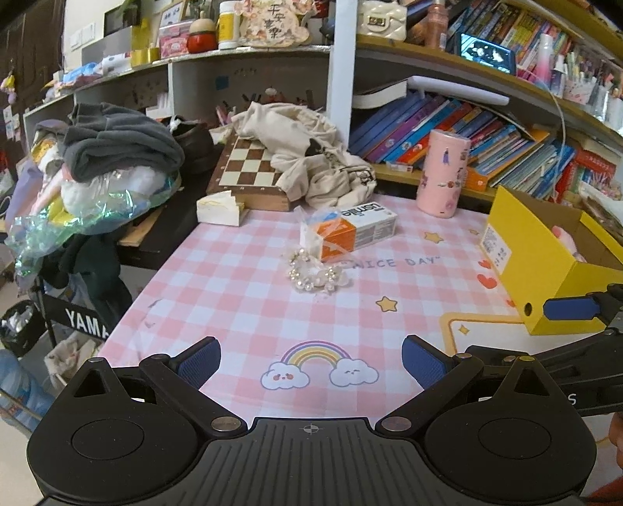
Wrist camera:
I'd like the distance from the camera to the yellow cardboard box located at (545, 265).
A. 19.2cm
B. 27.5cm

B

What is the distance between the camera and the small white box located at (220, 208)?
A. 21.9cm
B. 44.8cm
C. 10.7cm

B

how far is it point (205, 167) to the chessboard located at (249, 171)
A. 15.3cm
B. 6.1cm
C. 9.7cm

C

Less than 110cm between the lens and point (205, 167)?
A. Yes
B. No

A

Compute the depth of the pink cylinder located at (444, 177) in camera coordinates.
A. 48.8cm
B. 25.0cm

A

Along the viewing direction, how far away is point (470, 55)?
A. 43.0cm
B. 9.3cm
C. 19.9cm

A

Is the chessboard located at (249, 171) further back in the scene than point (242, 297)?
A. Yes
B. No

A

